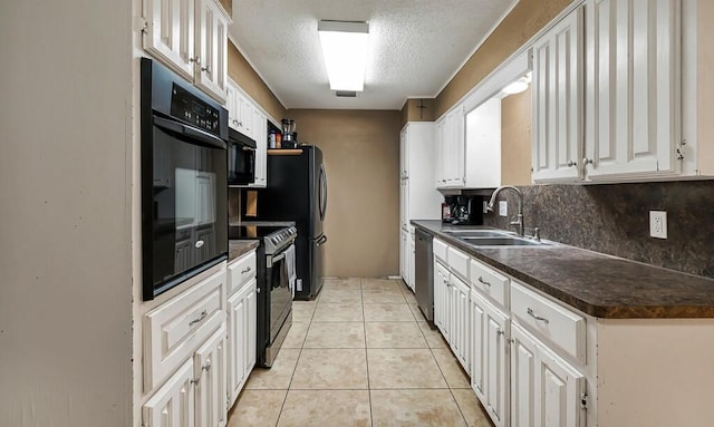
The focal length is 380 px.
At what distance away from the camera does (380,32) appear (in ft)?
10.0

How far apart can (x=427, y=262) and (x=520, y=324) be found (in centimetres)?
189

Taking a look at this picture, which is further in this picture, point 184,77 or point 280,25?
point 280,25

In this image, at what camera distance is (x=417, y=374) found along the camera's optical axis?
2631 millimetres

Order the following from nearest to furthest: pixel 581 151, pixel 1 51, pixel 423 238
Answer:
pixel 1 51 < pixel 581 151 < pixel 423 238

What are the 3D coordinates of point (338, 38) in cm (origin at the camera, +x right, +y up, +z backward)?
(-15, 141, -303)

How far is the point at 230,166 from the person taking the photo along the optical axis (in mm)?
2584

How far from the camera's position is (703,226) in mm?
1401

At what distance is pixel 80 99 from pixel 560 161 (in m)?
1.94

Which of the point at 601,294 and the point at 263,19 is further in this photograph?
the point at 263,19

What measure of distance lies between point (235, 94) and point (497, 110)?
94.5 inches

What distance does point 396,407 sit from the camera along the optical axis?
2.22 meters

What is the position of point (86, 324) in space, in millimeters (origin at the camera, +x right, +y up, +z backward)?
(-779, -321, -1082)

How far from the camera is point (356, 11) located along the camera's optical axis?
2.71m

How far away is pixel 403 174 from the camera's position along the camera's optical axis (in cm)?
518

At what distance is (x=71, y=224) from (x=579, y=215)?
2324 mm

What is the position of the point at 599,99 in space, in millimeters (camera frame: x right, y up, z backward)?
(1003, 470, -1553)

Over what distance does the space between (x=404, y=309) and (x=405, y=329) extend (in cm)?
61

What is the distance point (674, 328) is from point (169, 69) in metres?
1.76

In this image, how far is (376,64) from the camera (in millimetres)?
3744

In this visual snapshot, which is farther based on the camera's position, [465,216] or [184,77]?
[465,216]

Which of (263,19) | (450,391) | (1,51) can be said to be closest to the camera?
(1,51)

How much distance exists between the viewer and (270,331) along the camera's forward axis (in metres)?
2.70
